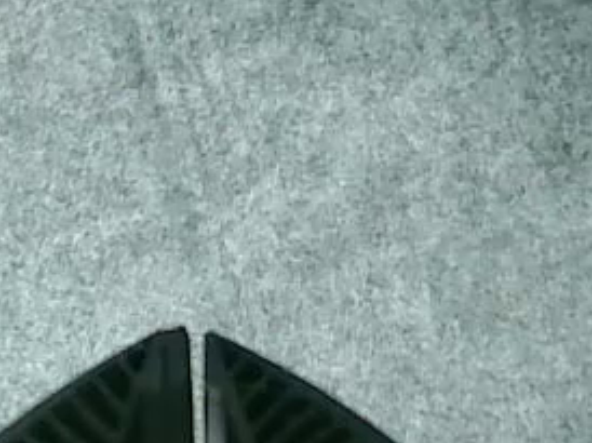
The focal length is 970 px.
How far does the point at 143,176 lie from the point of view of this shot? In cm, please. Roughly is fine. Looks like 23cm.
The point at 446,327 is how far from the camera? In cm, please. Roughly is fine. Depth: 24cm.
what is distance of the point at 186,251 to the camera
In cm, please. Roughly is fine. About 23cm.
Looking at this photo, what's the depth of the point at 444,405? In cm, please. Roughly is fine. Its depth is about 24cm.
Measure the straight-line distance from the point at 186,251 to the point at 3,310. In cm, please. Roughly is fine. About 5cm.
Straight-line distance, the point at 143,176 to the point at 444,405? In cm, please. Roughly is fine. Best guess: 9cm.
